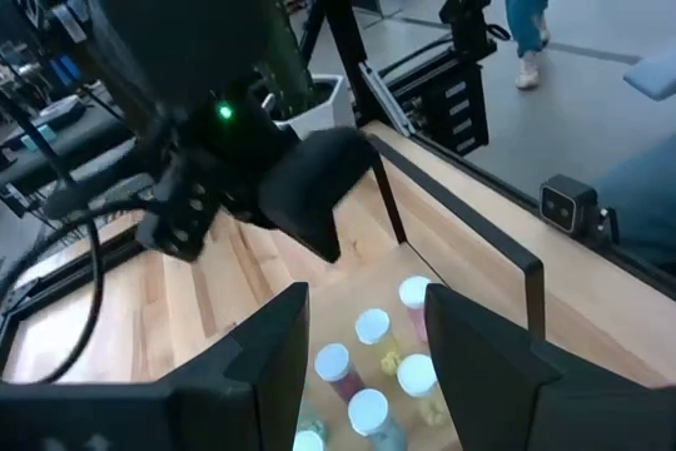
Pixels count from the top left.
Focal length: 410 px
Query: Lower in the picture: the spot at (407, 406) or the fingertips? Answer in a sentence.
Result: In the picture, the spot at (407, 406) appears lower than the fingertips.
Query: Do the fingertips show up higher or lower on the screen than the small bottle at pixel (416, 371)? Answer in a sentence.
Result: In the shot, the fingertips appear higher than the small bottle at pixel (416, 371).
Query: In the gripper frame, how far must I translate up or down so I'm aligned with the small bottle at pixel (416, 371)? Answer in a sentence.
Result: Moving 12.2 cm down aligns it.
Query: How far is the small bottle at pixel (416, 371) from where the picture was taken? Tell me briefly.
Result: Looks like 26.3 cm.
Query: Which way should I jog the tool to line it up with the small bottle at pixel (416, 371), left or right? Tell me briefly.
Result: right
